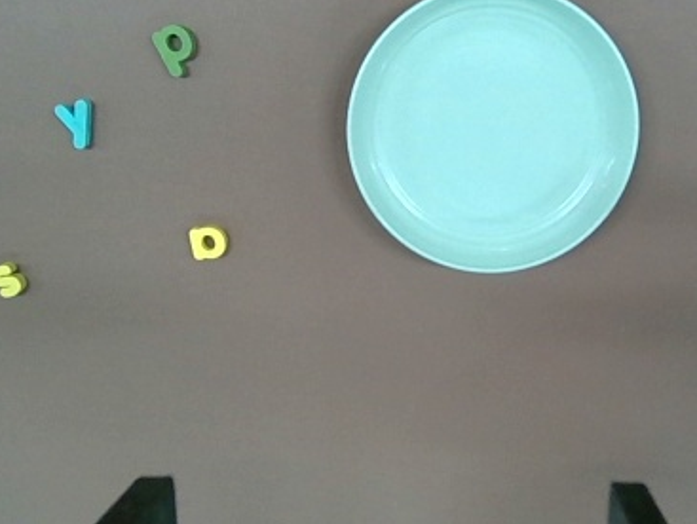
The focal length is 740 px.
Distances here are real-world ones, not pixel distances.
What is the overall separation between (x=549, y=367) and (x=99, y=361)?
0.353 m

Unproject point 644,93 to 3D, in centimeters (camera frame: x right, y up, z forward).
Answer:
(20.7, 11.8, 48.9)

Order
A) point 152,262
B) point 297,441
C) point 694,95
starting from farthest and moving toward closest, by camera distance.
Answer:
point 297,441, point 152,262, point 694,95

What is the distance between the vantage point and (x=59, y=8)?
520 millimetres

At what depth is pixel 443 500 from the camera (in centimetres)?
61.7

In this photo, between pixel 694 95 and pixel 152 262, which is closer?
pixel 694 95

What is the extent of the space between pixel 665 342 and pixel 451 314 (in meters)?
0.169

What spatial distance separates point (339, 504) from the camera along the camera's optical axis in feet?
2.065

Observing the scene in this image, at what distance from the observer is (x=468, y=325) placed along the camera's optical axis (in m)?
0.562

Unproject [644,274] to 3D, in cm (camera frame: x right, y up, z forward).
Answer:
(22.3, -1.0, 53.1)

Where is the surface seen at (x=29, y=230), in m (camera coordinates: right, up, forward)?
(-0.234, 0.024, 0.578)

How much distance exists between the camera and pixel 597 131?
492mm

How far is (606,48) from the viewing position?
0.461 metres

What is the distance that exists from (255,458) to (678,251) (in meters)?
0.376

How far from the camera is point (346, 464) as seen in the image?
0.616 metres

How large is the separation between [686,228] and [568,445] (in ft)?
0.656

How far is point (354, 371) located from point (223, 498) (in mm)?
164

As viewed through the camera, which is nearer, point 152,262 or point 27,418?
point 152,262

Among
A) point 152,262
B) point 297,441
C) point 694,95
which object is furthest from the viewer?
point 297,441

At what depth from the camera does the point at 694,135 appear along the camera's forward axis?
49.4 cm

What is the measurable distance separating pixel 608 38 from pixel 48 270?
441 millimetres

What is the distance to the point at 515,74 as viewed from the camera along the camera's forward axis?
19.32 inches

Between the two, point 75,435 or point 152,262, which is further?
point 75,435
